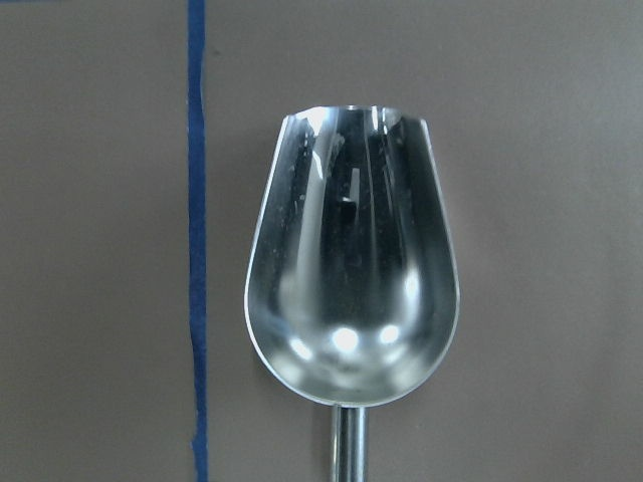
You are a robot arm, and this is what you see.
Input: Could you tell me how far apart the point at (10, 153) and the point at (117, 327) really are? In cm, please. Format: JSON
Output: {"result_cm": 10.5}
Input: For this image, determine the depth of the point at (64, 123). In cm, please. Format: JSON
Output: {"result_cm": 23.5}
Input: Kindly provide the distance between the point at (608, 20) and the point at (95, 297). In cm, please. Format: JSON
Output: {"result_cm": 28.8}
Input: Quick sanity check: the point at (608, 20) more than 10 cm out from the camera? Format: JSON
Output: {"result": true}
Input: If I'm looking through this camera, how far away is the point at (10, 153)? In cm, please. Format: JSON
Output: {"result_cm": 23.8}
